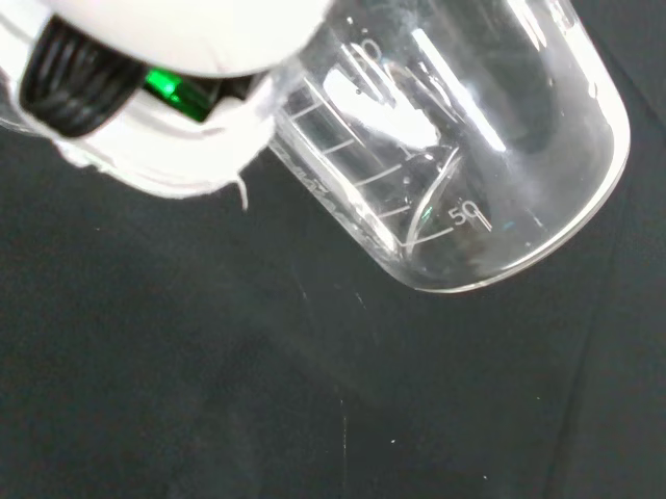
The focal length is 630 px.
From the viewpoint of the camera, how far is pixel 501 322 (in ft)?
1.271

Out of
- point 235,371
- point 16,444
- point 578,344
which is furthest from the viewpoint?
point 578,344

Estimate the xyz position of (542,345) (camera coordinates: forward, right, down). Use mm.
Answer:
(411, 133, 61)

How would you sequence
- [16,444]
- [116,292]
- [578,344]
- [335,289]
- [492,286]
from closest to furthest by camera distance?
[16,444], [116,292], [335,289], [492,286], [578,344]

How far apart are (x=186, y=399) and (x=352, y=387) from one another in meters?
0.087

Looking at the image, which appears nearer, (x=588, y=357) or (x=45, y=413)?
(x=45, y=413)

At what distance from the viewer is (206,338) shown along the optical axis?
26.7 centimetres

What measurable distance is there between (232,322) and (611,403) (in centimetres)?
30.9

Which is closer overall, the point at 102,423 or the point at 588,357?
the point at 102,423

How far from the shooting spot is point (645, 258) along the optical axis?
0.505 meters

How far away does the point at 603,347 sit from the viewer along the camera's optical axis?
17.91 inches

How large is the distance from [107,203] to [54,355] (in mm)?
60

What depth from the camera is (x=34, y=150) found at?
23.2cm

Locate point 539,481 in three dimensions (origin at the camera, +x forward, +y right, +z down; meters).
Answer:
(0.395, 0.125, 0.143)

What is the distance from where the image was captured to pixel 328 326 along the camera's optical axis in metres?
0.306

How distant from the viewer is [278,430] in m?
0.284

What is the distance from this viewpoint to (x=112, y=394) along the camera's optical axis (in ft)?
0.791

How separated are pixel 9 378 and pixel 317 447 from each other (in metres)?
0.137

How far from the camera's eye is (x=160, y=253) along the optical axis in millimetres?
258

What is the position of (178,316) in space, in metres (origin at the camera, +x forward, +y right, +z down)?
(0.260, -0.064, 0.027)

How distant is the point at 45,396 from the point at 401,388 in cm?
17.3

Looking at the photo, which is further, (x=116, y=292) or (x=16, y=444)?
(x=116, y=292)

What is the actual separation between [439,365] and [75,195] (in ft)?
0.684
